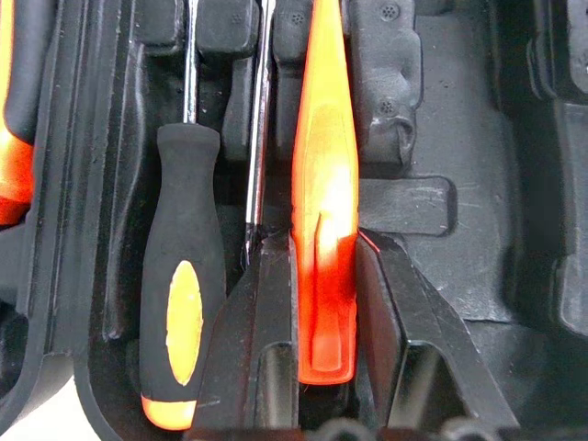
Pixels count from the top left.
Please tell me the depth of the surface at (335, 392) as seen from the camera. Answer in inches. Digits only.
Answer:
4.0
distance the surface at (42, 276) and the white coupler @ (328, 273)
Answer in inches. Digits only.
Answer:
not in frame
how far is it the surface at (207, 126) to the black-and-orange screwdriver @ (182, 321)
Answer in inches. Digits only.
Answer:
2.4
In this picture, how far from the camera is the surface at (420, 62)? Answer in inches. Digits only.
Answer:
4.1
